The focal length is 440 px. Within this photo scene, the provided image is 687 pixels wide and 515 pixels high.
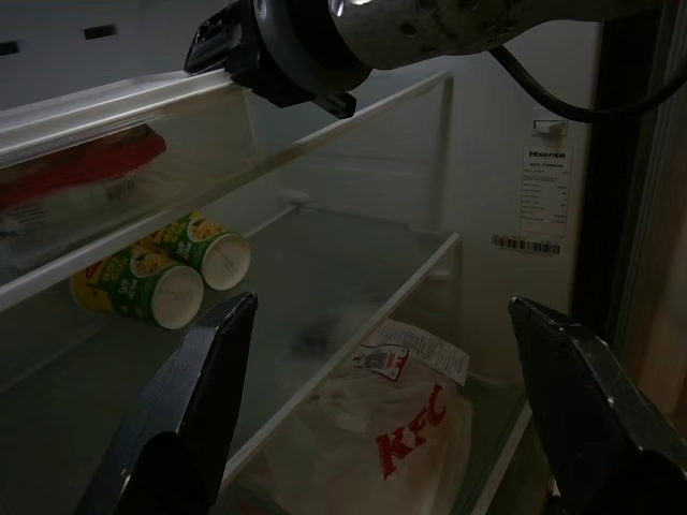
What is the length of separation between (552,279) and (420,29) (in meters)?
0.365

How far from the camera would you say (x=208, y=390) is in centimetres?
7.3

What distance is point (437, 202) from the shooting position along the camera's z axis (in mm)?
490

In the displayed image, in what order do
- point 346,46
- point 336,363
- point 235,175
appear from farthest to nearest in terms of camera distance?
point 336,363
point 235,175
point 346,46

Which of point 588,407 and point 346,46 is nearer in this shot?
point 588,407

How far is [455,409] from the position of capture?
478 millimetres

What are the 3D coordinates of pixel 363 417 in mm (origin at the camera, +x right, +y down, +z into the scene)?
(15, 160, 431)

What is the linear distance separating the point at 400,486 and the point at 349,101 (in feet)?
1.104

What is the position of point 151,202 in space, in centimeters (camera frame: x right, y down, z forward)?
(-10.2, -2.8, 22.5)

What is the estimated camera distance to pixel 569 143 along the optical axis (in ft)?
1.248

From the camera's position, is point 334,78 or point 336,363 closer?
point 334,78

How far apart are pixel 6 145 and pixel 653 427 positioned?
211mm

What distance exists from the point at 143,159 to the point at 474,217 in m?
0.350

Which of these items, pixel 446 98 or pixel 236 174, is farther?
pixel 446 98

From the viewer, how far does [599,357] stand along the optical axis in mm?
77

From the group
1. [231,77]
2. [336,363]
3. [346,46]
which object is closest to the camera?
[346,46]

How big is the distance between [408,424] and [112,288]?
309mm

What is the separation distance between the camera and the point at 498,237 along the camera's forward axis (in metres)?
0.463

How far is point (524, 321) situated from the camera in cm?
10.3

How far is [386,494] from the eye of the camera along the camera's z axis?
38.7cm

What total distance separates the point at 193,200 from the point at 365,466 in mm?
291

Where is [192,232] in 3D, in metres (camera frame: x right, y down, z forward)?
(-0.149, -0.023, 0.417)

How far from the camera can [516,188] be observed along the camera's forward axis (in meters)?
0.428
